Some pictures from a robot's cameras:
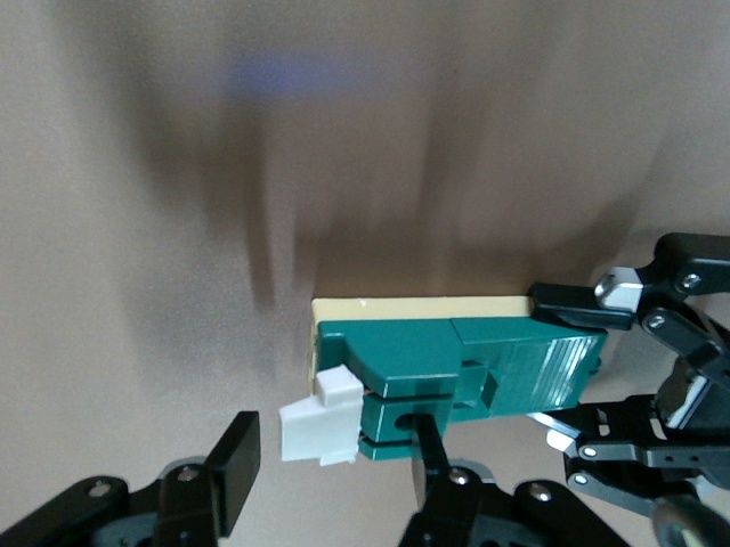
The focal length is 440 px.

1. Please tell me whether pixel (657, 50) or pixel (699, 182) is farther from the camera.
Pixel (699, 182)
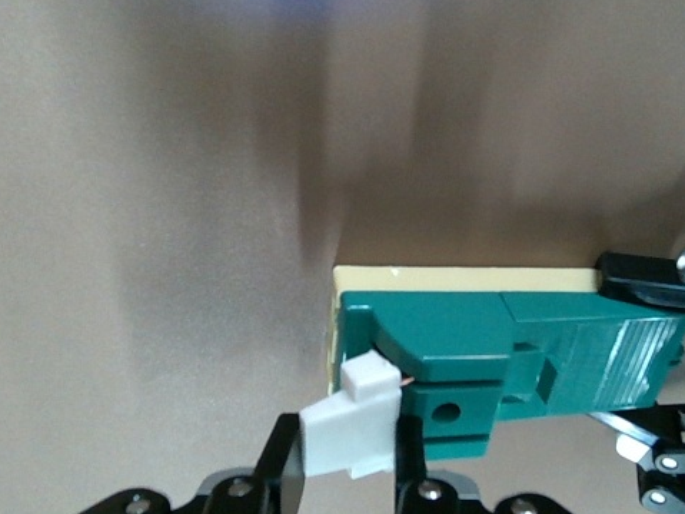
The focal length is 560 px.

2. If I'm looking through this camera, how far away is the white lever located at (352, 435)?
155 mm
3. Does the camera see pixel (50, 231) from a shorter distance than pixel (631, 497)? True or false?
True
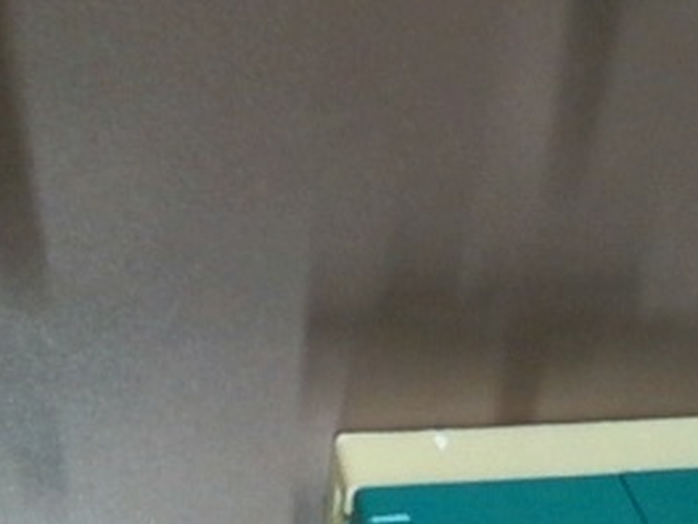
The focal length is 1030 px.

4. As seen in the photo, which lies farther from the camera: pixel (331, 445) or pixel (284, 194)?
Pixel (331, 445)
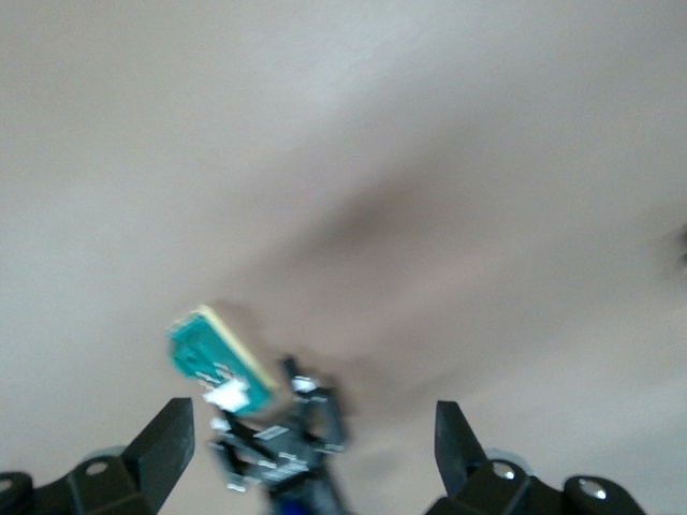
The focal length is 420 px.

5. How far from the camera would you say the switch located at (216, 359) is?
399 mm
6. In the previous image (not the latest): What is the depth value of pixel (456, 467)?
190 mm
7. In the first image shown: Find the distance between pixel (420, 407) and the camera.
149 mm
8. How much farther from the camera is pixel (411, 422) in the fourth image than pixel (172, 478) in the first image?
354 mm
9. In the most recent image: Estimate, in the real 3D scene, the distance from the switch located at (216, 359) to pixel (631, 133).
416 mm
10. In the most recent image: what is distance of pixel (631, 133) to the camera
338 mm
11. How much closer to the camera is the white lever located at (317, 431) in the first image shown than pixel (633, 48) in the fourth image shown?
170 mm
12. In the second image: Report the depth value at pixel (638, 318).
170 mm
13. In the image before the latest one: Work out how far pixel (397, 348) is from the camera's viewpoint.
187 mm
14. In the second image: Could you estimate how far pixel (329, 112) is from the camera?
155 mm
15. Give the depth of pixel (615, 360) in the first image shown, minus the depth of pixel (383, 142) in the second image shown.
67 mm
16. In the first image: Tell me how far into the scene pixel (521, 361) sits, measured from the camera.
171 mm
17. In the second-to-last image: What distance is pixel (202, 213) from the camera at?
165 mm
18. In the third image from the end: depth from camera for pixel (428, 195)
171 mm
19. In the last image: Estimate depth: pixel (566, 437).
460 mm
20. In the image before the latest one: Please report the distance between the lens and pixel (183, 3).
147 mm
